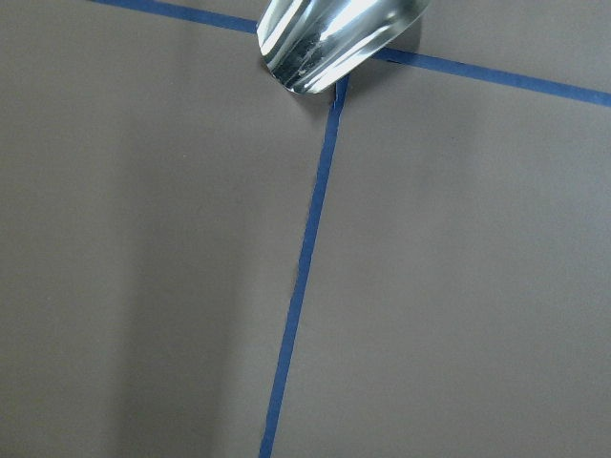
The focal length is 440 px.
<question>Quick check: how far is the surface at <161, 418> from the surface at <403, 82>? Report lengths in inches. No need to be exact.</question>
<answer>Somewhere around 13in.</answer>
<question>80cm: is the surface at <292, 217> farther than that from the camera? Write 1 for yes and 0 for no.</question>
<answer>0</answer>
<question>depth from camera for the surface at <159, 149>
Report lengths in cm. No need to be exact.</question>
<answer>The surface at <159, 149> sits about 36cm away.</answer>
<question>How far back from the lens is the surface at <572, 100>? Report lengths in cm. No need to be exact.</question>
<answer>Depth: 35cm.</answer>
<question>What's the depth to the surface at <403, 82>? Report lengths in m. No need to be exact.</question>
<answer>Depth: 0.35m.</answer>
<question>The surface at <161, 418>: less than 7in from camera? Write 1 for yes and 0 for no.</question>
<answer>0</answer>
